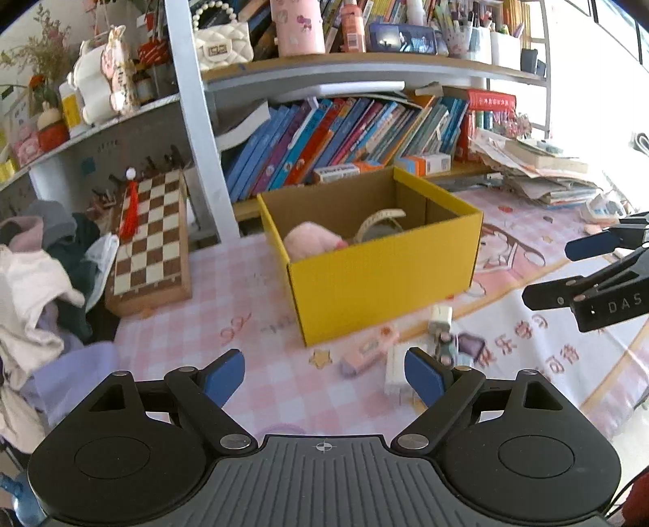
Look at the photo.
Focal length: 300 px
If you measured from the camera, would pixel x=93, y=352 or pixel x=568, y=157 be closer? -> pixel x=93, y=352
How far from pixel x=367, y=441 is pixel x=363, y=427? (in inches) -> 8.8 in
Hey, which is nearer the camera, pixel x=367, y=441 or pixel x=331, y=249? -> pixel x=367, y=441
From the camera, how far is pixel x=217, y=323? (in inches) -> 15.4 in
